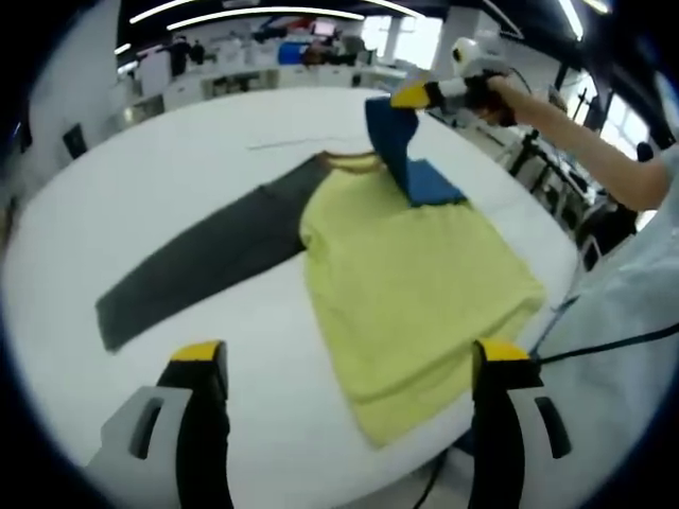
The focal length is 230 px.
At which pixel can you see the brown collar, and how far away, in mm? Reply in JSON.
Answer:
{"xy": [346, 159], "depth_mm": 414}

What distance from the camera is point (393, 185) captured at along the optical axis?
37.9 cm

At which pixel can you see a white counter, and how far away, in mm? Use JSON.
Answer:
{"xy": [192, 170], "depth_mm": 347}

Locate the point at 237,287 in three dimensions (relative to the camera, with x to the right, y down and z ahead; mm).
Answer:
(-122, 43, 224)

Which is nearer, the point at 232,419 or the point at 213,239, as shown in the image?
the point at 232,419

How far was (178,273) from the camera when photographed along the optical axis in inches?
8.51

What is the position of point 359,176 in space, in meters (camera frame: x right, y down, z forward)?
(0.020, -0.126, 0.381)

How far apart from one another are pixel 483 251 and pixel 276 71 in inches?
94.26

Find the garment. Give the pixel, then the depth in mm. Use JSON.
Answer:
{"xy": [410, 281], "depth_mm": 260}

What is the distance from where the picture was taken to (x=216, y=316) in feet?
0.651

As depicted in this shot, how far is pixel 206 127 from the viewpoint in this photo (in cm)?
48.1

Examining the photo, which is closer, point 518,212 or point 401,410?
point 401,410

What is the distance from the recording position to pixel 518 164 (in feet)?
2.277

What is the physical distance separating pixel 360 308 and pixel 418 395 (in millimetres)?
111

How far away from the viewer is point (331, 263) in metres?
0.256

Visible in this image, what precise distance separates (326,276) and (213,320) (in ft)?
0.437

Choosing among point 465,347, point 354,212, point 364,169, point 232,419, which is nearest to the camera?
point 232,419

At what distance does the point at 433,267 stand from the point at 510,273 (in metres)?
0.156

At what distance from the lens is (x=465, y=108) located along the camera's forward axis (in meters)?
0.227

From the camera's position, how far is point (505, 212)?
1.363 feet
